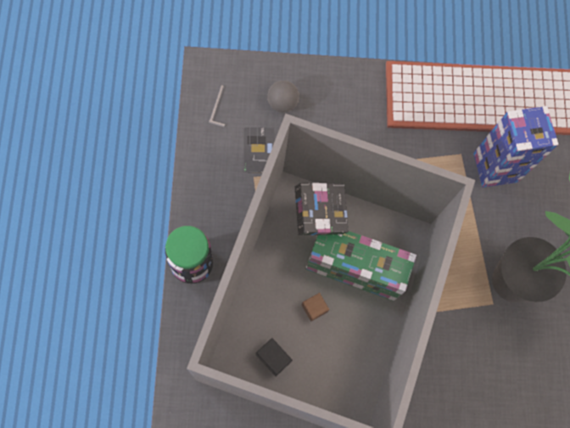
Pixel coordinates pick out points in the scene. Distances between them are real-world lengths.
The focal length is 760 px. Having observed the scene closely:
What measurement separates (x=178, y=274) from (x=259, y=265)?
0.480 feet

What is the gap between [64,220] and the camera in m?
2.164

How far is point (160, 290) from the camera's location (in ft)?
6.962

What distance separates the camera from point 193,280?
1252 mm

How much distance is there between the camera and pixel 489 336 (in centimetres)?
128.3

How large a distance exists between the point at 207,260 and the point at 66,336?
1.036 metres

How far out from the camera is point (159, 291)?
2.120 m

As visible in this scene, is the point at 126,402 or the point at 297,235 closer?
the point at 297,235

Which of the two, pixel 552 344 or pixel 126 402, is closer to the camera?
pixel 552 344

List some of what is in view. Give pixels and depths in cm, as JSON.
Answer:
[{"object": "jar", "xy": [189, 254], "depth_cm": 116.9}, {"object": "box", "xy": [515, 146], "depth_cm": 118.9}, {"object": "keyboard", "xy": [498, 93], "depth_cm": 139.5}, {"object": "card", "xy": [257, 148], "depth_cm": 135.6}]

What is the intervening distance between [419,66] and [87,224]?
1153 mm

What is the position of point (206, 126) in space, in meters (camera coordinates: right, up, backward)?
(-0.141, 0.158, -1.364)

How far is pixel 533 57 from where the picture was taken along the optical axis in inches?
94.29

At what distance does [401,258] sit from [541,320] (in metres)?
0.292

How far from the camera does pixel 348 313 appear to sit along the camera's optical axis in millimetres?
1277

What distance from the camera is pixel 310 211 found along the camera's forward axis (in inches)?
46.12

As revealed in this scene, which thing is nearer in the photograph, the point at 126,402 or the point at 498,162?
the point at 498,162

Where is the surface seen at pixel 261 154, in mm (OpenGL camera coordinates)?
(-42, 105, -1353)
